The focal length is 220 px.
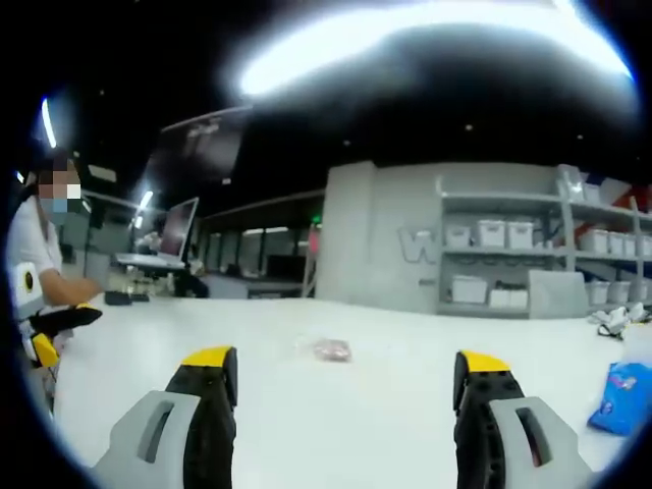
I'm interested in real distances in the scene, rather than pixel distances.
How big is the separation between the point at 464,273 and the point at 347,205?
73.43 inches

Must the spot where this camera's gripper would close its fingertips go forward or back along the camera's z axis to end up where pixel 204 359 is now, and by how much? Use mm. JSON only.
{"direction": "back", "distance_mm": 49}

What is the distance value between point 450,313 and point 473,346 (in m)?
1.976

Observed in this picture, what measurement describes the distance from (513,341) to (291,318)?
0.713 meters

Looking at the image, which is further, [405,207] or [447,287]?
[405,207]

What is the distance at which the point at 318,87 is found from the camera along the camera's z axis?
177.7cm

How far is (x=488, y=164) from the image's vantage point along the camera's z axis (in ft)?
7.916

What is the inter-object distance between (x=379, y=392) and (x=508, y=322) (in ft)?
2.769

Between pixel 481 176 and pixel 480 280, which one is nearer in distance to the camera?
pixel 480 280

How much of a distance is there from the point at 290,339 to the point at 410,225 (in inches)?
105.06

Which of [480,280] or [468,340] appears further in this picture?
[480,280]

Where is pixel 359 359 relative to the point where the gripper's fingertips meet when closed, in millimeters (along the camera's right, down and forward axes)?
(26, 150, 257)

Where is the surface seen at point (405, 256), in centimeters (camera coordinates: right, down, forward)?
(87.9, 3.4, 279.0)

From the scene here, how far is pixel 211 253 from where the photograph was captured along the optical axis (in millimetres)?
4250

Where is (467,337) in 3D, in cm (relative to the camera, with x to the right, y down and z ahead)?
(38.3, 25.3, 53.6)

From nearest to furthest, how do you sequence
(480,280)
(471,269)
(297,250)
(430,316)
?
(430,316) < (480,280) < (471,269) < (297,250)

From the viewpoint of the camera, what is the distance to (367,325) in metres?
0.692

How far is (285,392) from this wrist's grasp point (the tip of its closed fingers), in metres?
0.183

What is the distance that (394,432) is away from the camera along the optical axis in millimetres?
163

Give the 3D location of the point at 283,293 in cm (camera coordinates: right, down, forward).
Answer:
(-72.3, 51.8, 269.0)

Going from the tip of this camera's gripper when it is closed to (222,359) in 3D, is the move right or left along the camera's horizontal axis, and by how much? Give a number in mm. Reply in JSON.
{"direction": "left", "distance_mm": 68}

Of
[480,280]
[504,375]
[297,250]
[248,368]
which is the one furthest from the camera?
[297,250]

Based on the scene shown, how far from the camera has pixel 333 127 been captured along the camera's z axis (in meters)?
2.449

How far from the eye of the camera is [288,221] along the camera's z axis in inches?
148.10

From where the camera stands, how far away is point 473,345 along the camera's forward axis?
0.456 metres

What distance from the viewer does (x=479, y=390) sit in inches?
2.54

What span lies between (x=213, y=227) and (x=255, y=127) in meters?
2.781
